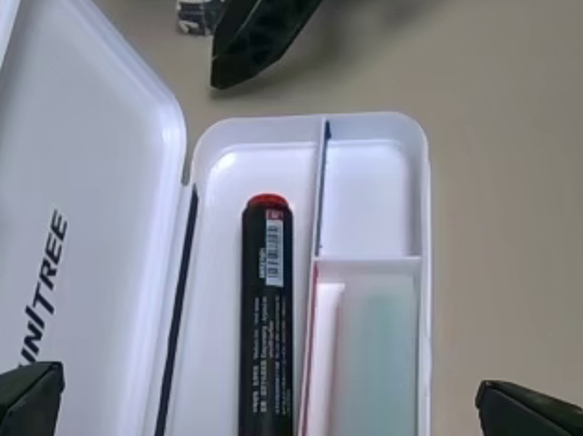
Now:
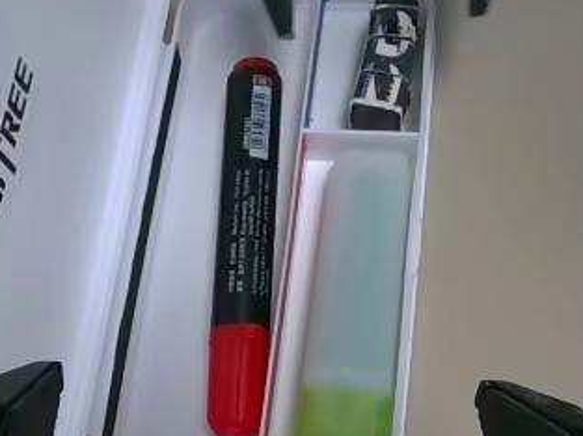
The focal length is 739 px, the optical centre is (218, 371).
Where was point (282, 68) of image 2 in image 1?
[291, 201]
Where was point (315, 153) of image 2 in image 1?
[327, 277]
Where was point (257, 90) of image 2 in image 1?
[270, 223]
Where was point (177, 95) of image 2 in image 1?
[196, 231]
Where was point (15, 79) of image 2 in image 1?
[52, 229]
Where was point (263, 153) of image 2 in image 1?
[279, 281]
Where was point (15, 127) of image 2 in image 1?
[52, 272]
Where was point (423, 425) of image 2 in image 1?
out of view
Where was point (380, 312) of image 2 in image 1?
[397, 425]
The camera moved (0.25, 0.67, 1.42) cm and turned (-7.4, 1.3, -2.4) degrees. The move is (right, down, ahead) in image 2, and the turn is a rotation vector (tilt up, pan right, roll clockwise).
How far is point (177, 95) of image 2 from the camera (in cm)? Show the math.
In image 1: (196, 231)
Lens distortion: small
Without the rotation = (196, 231) rotated by (7.4, -1.3, 2.4) degrees = (186, 128)
Shift in y = 128 - 95 = 33 px
Pixels from centre = 128 - 371 = -243 px
Depth = (focal length × move down - pixels from centre × move ahead) / shift = (739 × 0.67 - (-243) × 1.42) / 33 = (495.13 - (-345.06)) / 33 = 840.19 / 33 = 25.5 cm
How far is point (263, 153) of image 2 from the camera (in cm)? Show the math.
In image 1: (279, 281)
Lens distortion: small
Without the rotation = (279, 281) rotated by (7.4, -1.3, 2.4) degrees = (269, 185)
Shift in y = 185 - 153 = 32 px
Pixels from centre = 185 - 371 = -186 px
Depth = (focal length × move down - pixels from centre × move ahead) / shift = (739 × 0.67 - (-186) × 1.42) / 32 = (495.13 - (-264.12)) / 32 = 759.25 / 32 = 23.7 cm
